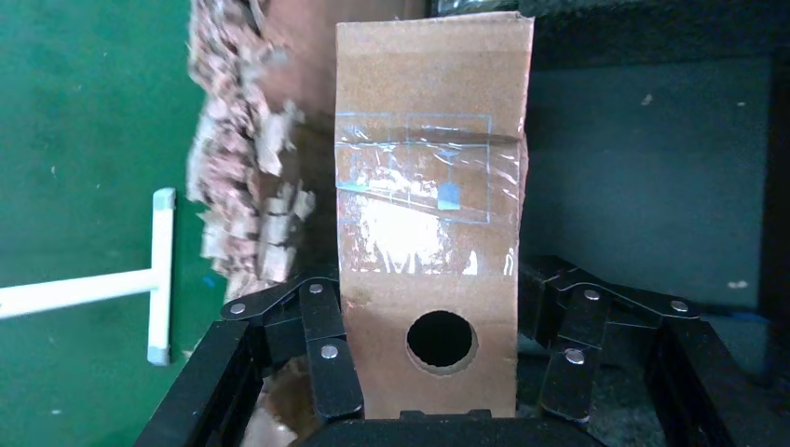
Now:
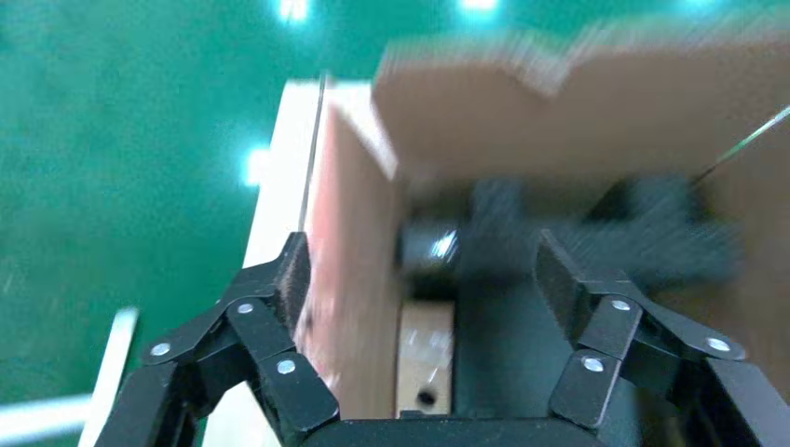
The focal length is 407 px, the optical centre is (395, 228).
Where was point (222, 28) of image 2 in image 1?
out of view
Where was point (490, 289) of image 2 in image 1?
[574, 51]
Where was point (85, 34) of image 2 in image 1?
out of view
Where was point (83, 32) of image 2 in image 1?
out of view
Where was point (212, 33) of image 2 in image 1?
out of view
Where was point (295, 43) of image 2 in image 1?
out of view
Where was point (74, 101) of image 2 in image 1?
out of view
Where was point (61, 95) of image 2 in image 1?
out of view
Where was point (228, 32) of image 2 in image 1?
out of view
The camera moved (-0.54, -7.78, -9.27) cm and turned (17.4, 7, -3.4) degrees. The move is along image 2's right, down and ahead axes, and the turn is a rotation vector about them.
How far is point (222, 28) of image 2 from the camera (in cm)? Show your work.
Same point in image 1: out of view, so can't triangulate
Estimated depth ≈ 49.5 cm
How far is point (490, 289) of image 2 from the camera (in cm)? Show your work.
Same point in image 1: (574, 51)
Lens distortion: small
With the camera's turn undone = (574, 51) rotated by (-17.4, -7, 3.4) degrees = (512, 197)
Parallax in y = 197 − 289 = -92 px
Pixels from centre = 197 − 228 = -31 px
Depth = (focal length × move down − pixels from centre × move ahead) ÷ parallax = (407 × (-7.78) − (-31) × (-9.27)) ÷ (-92) = (-3166.46 − 287.37) ÷ (-92) = -3453.83 ÷ (-92) = 37.5 cm
